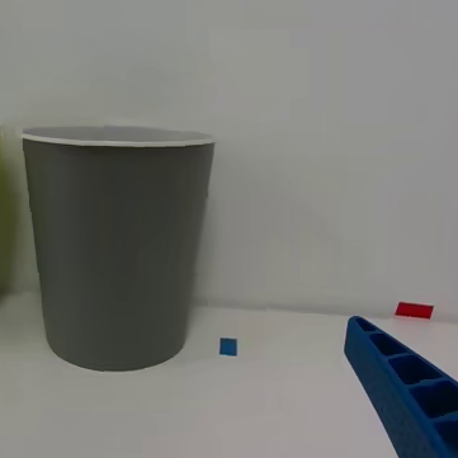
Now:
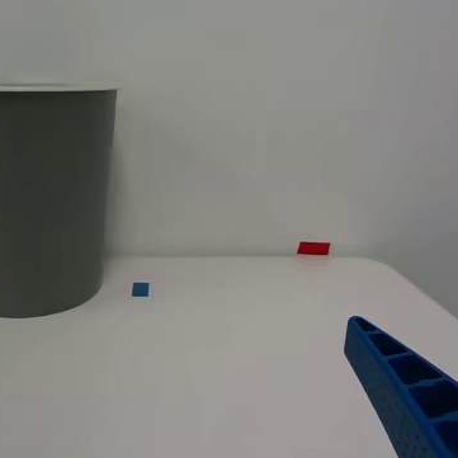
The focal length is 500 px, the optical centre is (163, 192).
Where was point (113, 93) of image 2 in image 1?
[210, 147]
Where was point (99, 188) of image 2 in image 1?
[190, 241]
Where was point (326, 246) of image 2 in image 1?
[429, 309]
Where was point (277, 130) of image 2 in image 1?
[379, 182]
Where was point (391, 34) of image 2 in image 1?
out of view
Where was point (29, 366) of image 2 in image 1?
[113, 428]
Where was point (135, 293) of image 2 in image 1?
[222, 351]
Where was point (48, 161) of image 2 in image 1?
[142, 215]
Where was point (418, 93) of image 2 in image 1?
out of view
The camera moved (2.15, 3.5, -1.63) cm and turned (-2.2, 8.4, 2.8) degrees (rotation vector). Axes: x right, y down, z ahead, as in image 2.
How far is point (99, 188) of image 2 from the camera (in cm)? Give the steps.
Same point in image 1: (190, 241)
Lens distortion: small
With the camera's turn undone = (190, 241) rotated by (2.2, -8.4, -2.8) degrees = (118, 222)
Disparity in y = 222 - 188 = 34 px
Pixels from centre = 222 - 192 = 30 px
Depth = (focal length · move down - pixels from centre · move ahead) / disparity = (500 · 3.5 - 30 · (-1.63)) / 34 = (1750 - (-48.9)) / 34 = 1798.9 / 34 = 52.9 cm
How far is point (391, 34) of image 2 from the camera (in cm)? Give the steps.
Same point in image 1: out of view, so can't triangulate
Estimated depth ≈ 62.4 cm
